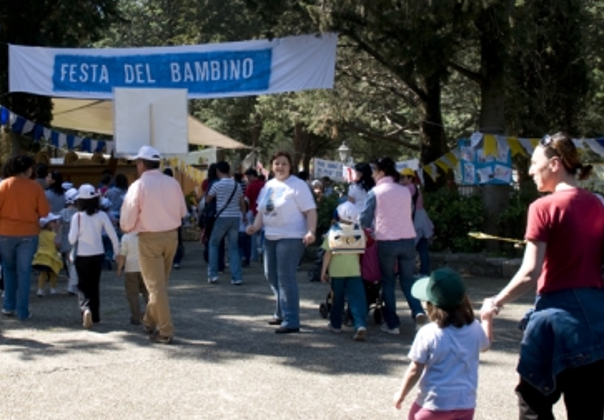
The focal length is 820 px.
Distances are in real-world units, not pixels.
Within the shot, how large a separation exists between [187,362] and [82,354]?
3.14 ft

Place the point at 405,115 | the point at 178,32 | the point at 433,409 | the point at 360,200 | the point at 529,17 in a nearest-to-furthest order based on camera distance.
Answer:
the point at 433,409 → the point at 360,200 → the point at 529,17 → the point at 405,115 → the point at 178,32

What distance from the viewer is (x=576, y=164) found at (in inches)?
165

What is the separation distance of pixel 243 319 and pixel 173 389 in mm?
3027

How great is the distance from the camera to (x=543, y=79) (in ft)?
60.9

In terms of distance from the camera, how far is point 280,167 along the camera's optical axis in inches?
327

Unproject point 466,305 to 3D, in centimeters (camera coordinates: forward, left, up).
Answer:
(419, -79, -46)

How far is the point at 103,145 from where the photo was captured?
2172 cm

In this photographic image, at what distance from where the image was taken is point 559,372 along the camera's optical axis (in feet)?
12.7

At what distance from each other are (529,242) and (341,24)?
29.5 ft

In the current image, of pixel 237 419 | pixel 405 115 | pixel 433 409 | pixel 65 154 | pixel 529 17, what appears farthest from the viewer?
pixel 405 115

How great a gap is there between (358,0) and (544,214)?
846cm

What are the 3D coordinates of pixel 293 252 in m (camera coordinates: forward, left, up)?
(8.12, 0.09, -0.41)

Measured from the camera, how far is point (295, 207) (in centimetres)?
809

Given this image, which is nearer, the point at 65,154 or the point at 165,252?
the point at 165,252

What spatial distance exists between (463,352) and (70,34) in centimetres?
1837

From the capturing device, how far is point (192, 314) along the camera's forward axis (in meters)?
9.26

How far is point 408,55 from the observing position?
1269 cm

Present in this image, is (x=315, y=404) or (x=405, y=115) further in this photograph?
(x=405, y=115)

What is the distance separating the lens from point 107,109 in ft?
72.1

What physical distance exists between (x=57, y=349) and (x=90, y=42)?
1617 cm

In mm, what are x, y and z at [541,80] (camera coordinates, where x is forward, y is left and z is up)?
(18055, -5035, 2761)

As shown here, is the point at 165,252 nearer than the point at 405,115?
Yes
